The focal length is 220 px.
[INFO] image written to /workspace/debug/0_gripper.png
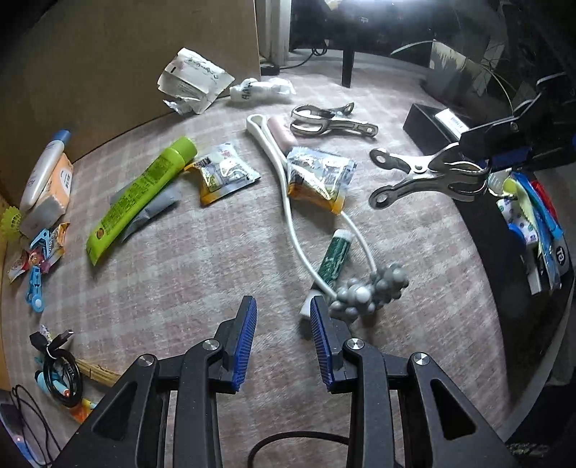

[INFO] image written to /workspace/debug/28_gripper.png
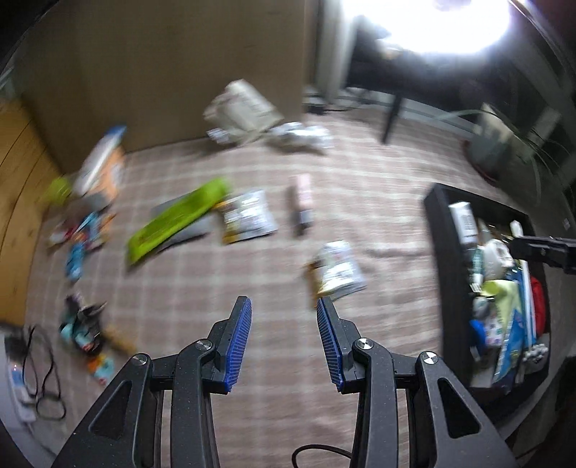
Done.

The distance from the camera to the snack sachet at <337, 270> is 9.3 in.
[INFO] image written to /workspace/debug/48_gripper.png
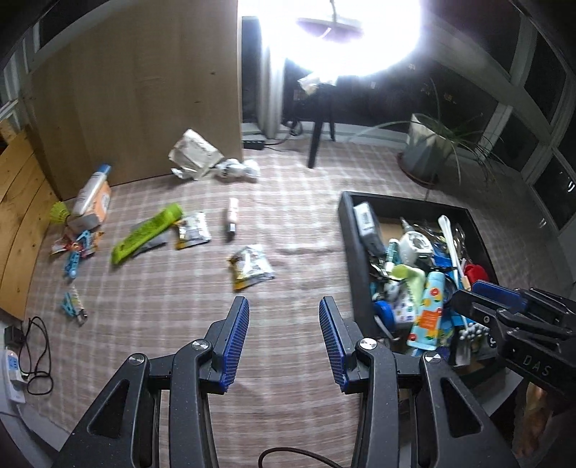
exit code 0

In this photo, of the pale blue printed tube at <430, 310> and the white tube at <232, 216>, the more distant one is the white tube.
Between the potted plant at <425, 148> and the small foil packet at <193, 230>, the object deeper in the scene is the potted plant.
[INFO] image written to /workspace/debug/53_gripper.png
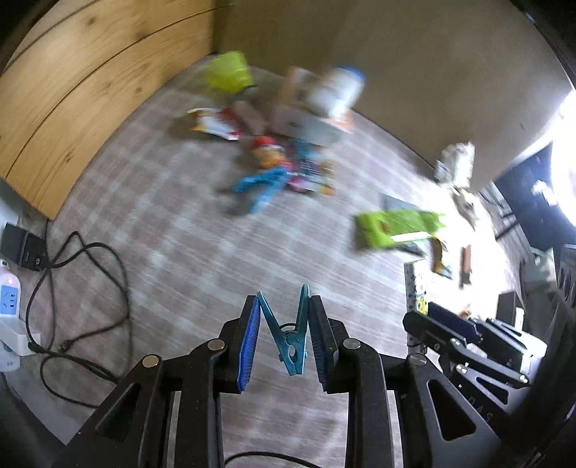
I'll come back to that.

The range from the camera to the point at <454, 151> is 11.8 in.
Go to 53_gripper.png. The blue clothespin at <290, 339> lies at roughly 4.3 in from the camera.
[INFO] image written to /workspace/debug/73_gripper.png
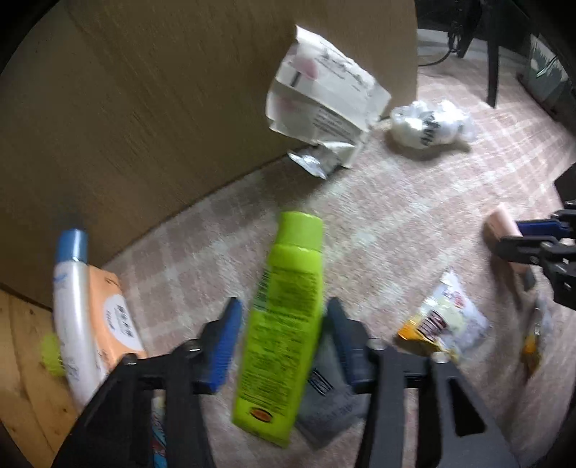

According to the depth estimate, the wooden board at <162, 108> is 4.0 in from the camera.
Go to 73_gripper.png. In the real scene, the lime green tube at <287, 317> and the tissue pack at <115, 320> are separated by 5.4 in, point to point.
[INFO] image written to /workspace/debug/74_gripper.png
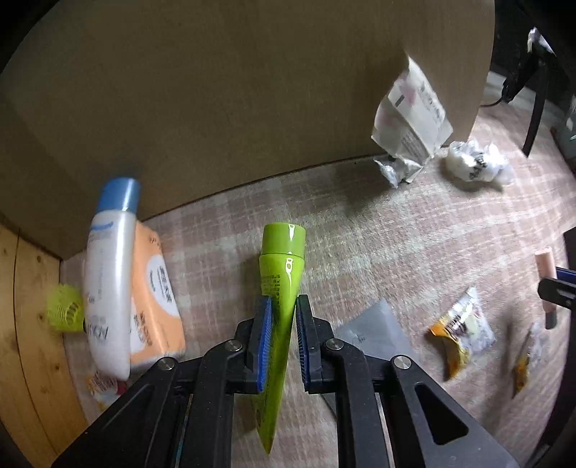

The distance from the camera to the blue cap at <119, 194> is 4.1 in.
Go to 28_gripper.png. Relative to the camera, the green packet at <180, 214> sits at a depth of 9.8 in.
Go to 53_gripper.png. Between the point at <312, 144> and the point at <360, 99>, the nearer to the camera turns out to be the point at <312, 144>.
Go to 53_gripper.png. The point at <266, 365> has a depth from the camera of 7.1 in.
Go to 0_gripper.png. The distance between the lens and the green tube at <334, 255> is 6.2 in.
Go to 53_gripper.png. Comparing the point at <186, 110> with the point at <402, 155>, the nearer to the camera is the point at <186, 110>.
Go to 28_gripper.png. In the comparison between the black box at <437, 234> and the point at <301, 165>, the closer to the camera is the black box at <437, 234>.
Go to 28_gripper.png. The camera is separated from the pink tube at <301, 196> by 10.3 in.
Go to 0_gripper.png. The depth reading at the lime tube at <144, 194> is 6.7 in.
